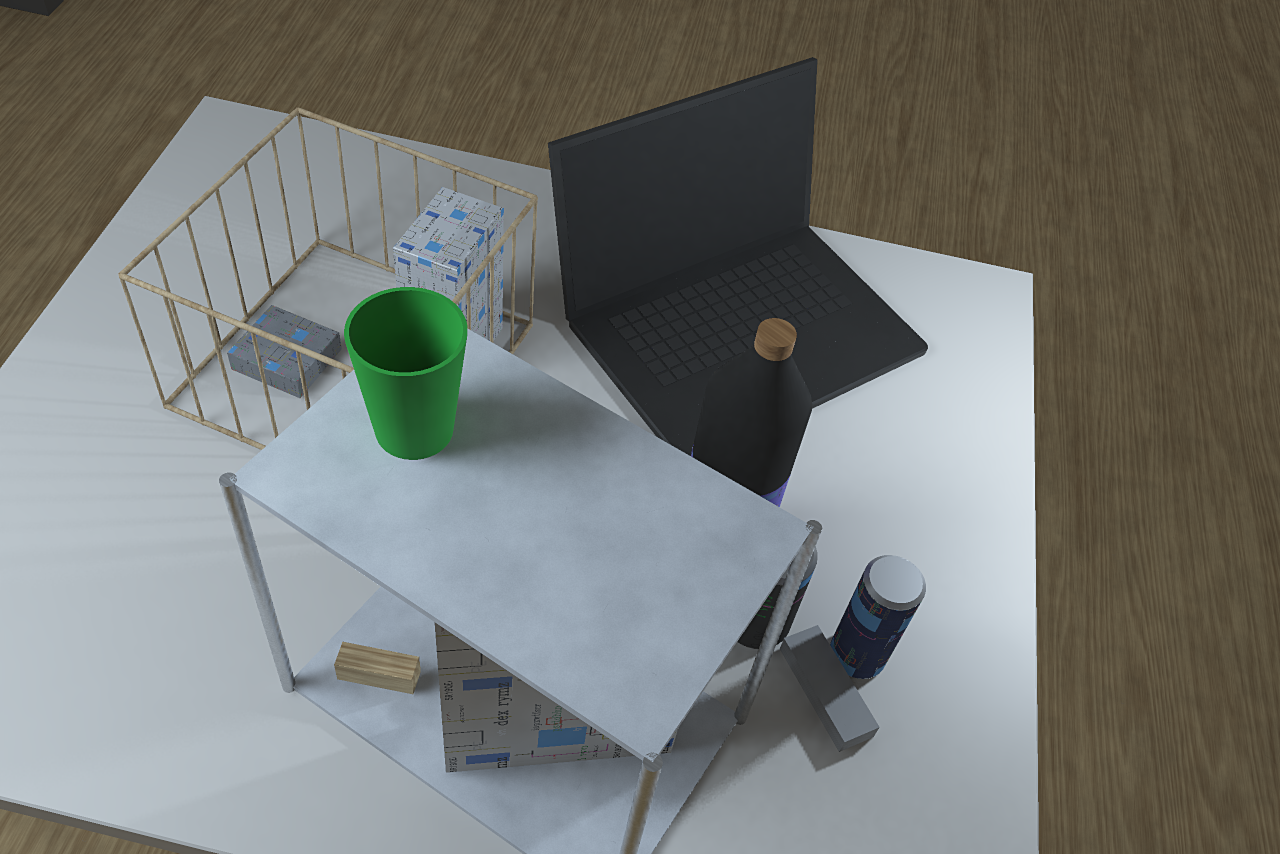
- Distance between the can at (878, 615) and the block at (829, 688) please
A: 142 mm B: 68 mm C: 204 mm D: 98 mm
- D
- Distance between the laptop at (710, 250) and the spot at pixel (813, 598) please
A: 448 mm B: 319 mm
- A
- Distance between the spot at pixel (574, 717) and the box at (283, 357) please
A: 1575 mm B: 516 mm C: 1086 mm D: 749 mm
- B
